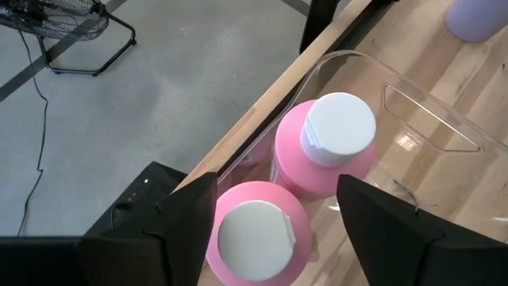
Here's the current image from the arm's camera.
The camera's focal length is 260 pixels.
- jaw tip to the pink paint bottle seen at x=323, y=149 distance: 1.0 in.
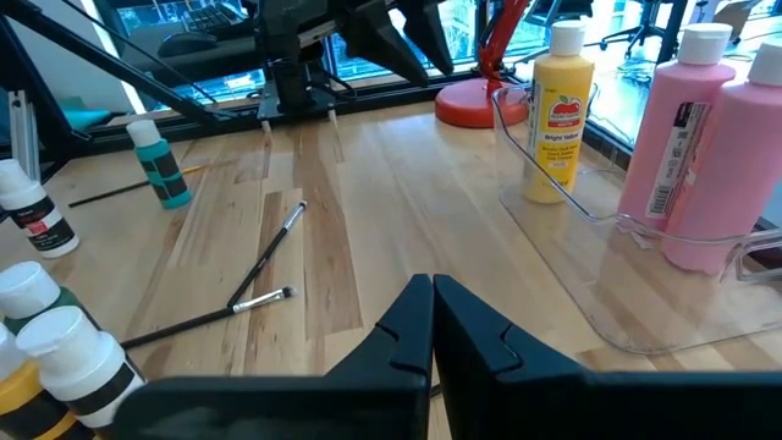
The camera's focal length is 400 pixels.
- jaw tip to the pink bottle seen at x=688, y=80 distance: 11.0 in.
